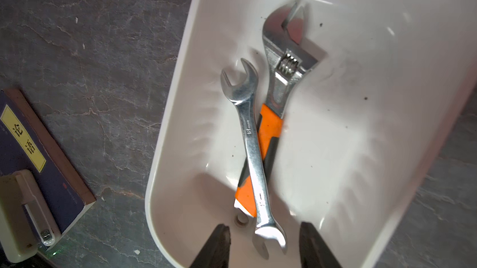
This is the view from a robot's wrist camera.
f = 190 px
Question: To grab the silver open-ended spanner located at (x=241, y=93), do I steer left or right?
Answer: left

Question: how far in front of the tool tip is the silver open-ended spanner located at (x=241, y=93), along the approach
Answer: 4.2 in

